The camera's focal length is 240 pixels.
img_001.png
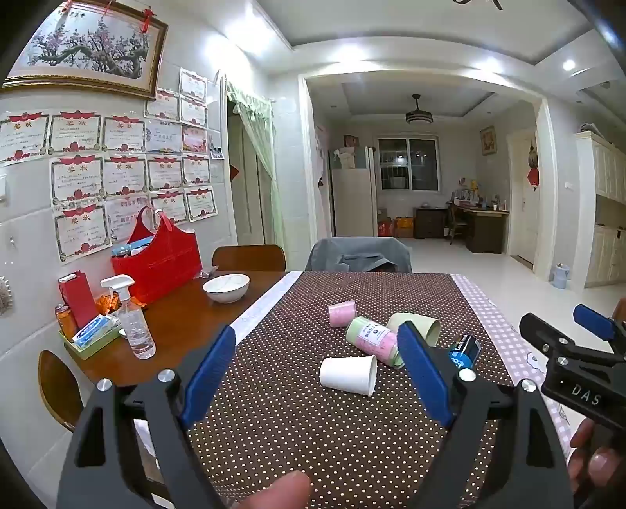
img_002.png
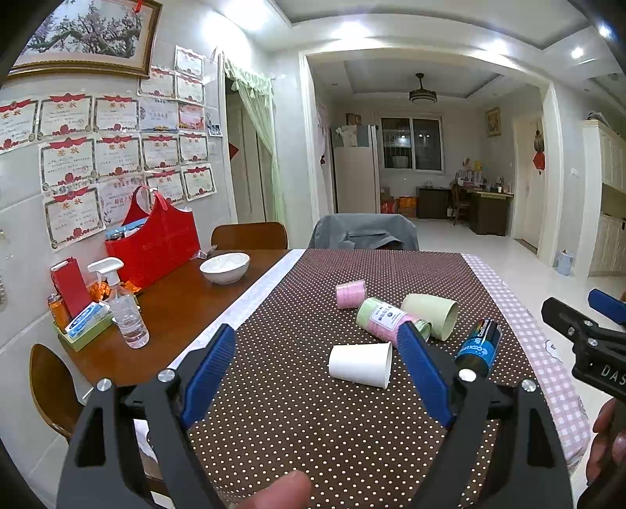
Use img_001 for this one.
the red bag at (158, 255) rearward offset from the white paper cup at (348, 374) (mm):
455
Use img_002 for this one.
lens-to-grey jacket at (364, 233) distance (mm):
1105
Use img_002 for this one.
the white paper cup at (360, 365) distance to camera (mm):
312
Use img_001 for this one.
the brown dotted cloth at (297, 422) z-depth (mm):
316
